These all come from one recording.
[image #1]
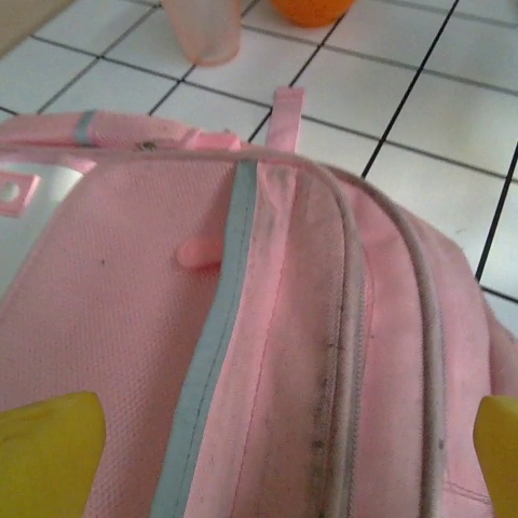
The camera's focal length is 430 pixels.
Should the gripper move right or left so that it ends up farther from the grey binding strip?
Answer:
right
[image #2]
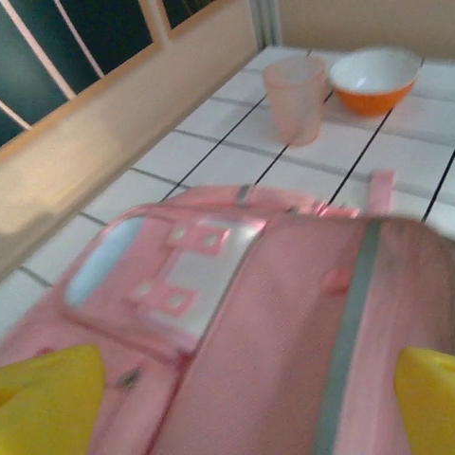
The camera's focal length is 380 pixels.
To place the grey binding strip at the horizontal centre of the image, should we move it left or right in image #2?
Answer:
left
